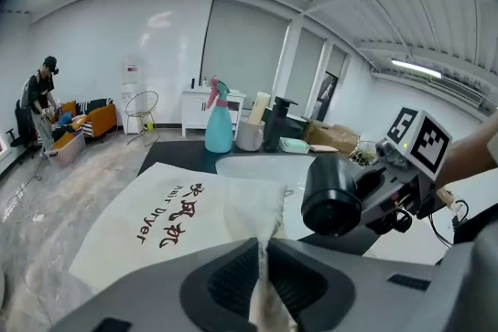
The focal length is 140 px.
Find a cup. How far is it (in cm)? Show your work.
Location: (250, 135)
Opposite edges: (249, 123), (249, 150)
Span in the image = 150 - 123 = 27 px
Real span ≈ 8.1 cm
Distance from the camera = focal length * real span / span in the image = 140 * 8.1 / 27 = 42.0 cm
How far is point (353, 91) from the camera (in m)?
3.09
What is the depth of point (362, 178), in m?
0.21
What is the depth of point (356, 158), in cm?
283.2
